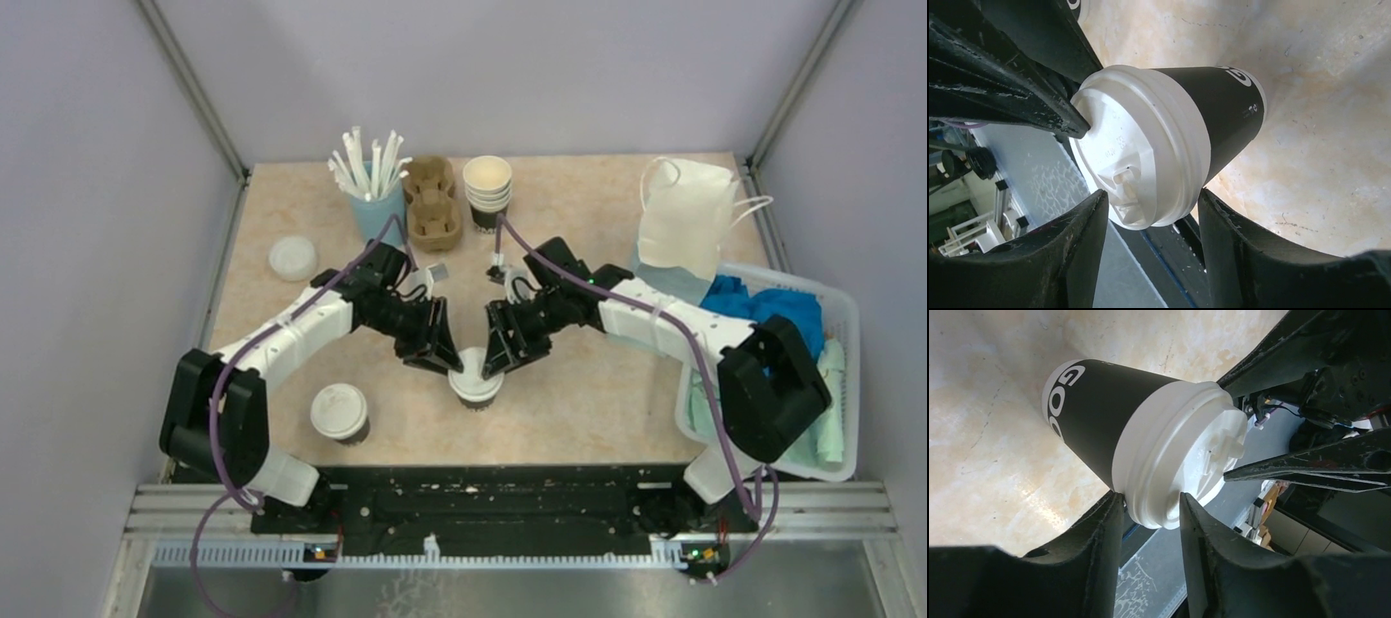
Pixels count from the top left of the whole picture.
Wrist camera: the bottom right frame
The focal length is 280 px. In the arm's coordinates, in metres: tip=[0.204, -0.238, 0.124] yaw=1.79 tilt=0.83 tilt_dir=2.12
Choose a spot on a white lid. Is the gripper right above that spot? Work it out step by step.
White lid: pixel (1183, 448)
Where the gripper would land: (1151, 500)
Offset right in the picture ≈ 0.009 m
Offset up in the picture ≈ 0.035 m
Picture right, in the arm's axes = (cos(yaw), sin(yaw)) = (cos(1.79), sin(1.79)) = (-0.217, 0.976)
Picture up, in the arm's axes = (-sin(yaw), cos(yaw)) = (-0.976, -0.217)
Move = offset right × picture right + offset up × picture up = 0.009 × (-0.217, 0.976) + 0.035 × (-0.976, -0.217) = (-0.036, 0.001) m
Target = tip + move = (0.204, -0.238) + (-0.036, 0.001) = (0.168, -0.237) m
Distance to move = √((-0.036)² + 0.001²) = 0.036 m
Lined up (within 0.02 m)? 0.036 ≥ 0.02, so no
